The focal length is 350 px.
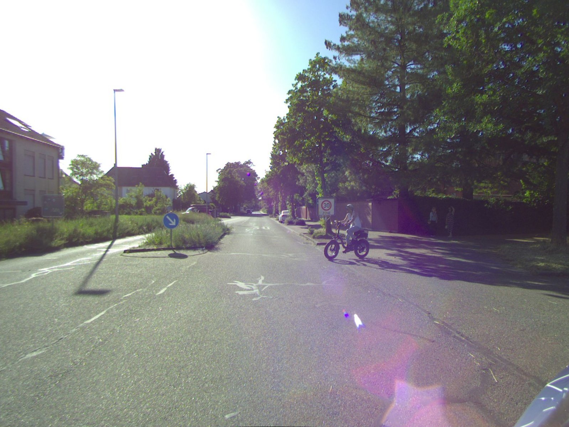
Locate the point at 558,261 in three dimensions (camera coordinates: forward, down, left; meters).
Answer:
(9.59, 1.22, -7.26)

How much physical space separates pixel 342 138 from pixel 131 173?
228 feet

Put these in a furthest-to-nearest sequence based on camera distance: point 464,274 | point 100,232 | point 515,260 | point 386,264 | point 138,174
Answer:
1. point 138,174
2. point 100,232
3. point 515,260
4. point 386,264
5. point 464,274

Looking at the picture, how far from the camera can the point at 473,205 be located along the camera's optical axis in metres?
23.7

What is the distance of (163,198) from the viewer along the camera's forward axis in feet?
204

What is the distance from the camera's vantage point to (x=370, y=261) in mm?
10557

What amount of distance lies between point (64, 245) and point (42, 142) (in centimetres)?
1719

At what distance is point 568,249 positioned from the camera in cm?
1160

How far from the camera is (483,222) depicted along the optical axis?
23.9 meters

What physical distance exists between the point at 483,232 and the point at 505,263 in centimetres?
1173

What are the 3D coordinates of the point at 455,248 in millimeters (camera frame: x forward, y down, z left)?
(13664, 1285, -6518)

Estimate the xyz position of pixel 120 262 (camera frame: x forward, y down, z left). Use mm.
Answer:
(9552, 1281, 4484)

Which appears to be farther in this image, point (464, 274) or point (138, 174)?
point (138, 174)

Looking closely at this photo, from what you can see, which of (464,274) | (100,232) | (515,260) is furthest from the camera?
(100,232)

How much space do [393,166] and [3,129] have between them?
959 inches

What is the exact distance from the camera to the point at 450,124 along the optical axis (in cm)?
1265

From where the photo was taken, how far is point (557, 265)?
30.6 ft

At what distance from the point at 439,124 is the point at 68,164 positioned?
28934 millimetres

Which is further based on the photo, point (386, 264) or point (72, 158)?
point (72, 158)

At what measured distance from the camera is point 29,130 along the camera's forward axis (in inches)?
1094

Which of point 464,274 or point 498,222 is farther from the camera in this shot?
point 498,222

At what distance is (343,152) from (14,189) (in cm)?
2295

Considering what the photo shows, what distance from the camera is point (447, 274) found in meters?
8.57
